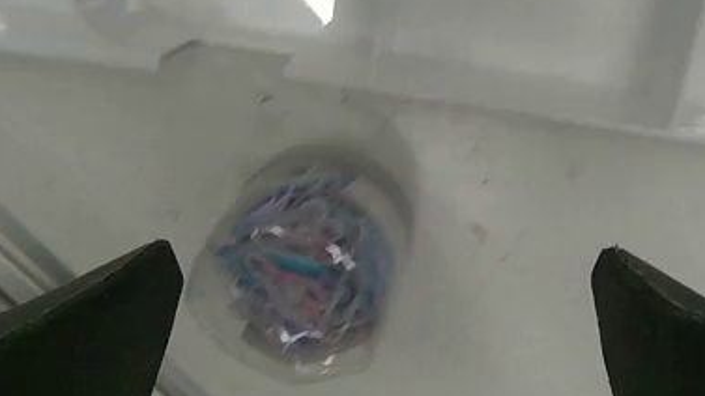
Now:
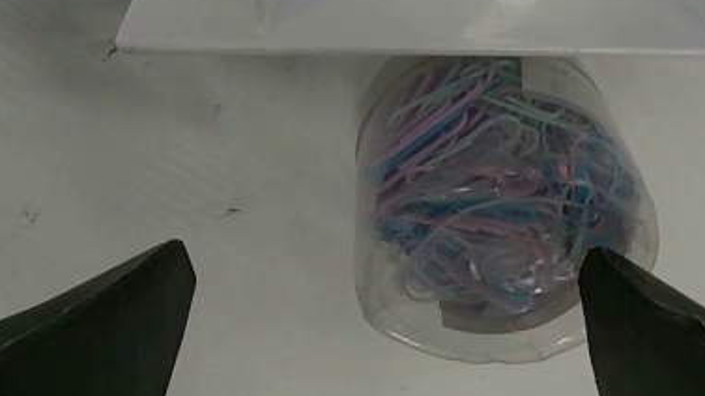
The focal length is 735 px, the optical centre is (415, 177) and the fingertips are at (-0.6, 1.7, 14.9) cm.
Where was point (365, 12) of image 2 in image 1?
[441, 82]
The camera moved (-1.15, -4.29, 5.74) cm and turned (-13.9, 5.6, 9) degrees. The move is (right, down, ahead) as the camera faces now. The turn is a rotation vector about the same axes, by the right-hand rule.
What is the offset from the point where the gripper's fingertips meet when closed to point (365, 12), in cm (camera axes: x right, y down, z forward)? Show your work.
Match in image 1: (441, 82)
Lens distortion: small
Corrected for the turn = (441, 82) rotated by (13.9, -5.6, -9) degrees = (337, -106)
Parallax in y = -106 - 12 = -118 px
Pixels from centre = -106 - 177 = -283 px
Depth = (focal length × move down - pixels from centre × move ahead) / parallax = (735 × (-4.29) - (-283) × 5.74) / (-118) = (-3153.15 - (-1624.42)) / (-118) = -1528.73 / (-118) = 13.0 cm
Right of the camera = (x - centre x) × depth / focal length = (365 - 415) × 13.0 / 735 = -0.9 cm
Down from the camera = (y - centre y) × depth / focal length = (12 - 177) × 13.0 / 735 = -2.9 cm
Offset = (right, down, depth) - fingertips = (-0.9, -2.9, 13.0) - (-0.6, 1.7, 14.9) = (-0.3, -4.6, -1.9) cm
Would the fingertips close on that exact spot? no
